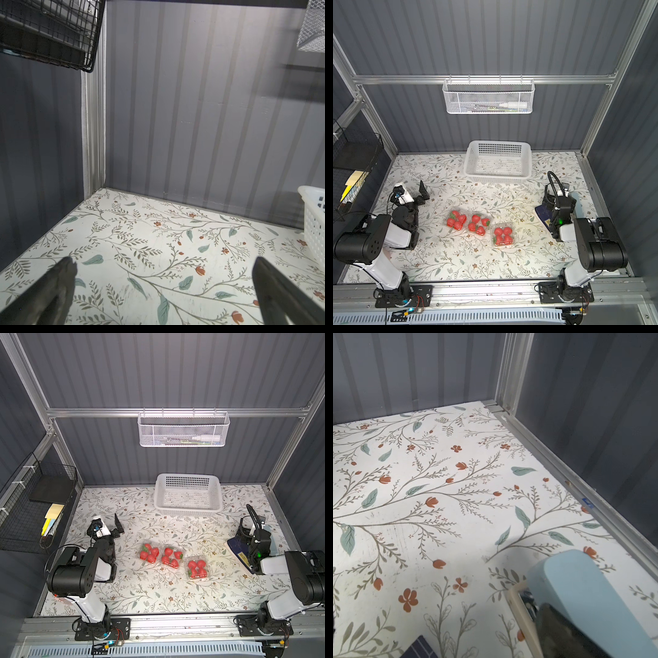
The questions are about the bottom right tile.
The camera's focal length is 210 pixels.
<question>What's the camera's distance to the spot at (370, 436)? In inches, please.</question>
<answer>About 11.8 inches.</answer>
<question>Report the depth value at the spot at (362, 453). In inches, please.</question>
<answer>About 10.6 inches.</answer>
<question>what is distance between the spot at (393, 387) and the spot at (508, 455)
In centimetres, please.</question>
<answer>About 25.1 centimetres.</answer>
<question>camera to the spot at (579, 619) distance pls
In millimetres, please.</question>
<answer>About 126 millimetres.</answer>
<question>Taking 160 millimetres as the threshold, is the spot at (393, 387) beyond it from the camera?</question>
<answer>Yep.</answer>
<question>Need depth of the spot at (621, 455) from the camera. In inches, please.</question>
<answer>About 13.1 inches.</answer>
